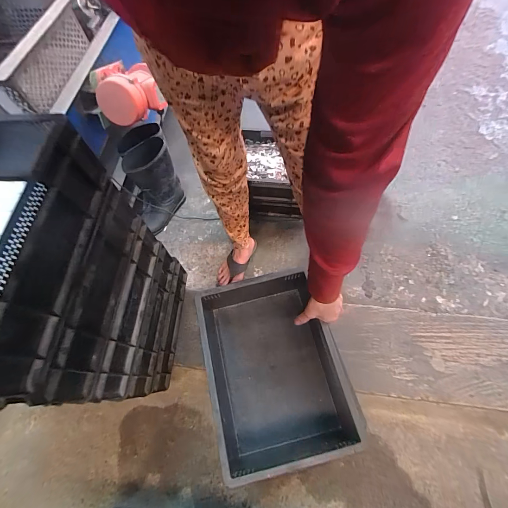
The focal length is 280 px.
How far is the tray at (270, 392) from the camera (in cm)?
56.8
